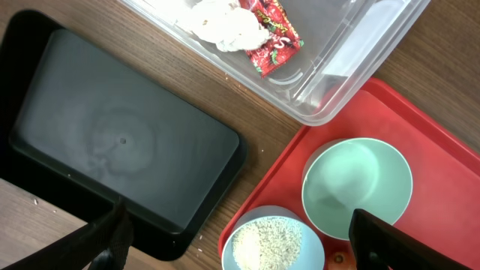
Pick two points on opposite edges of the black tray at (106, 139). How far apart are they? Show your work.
Real size ≈ 18.0 cm
Edge pixels: (58, 205), (138, 73)
Size in the image = sqrt((138 - 58)^2 + (205 - 73)^2) = 154 px
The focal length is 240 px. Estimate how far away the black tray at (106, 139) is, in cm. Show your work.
Depth = focal length * real size / size in the image = 240 * 18.0 / 154 = 28.1 cm
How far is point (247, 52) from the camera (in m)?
0.263
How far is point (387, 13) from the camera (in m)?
0.198
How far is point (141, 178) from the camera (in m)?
0.310
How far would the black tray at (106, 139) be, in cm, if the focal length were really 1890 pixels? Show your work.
Depth = focal length * real size / size in the image = 1890 * 18.0 / 154 = 220.9 cm
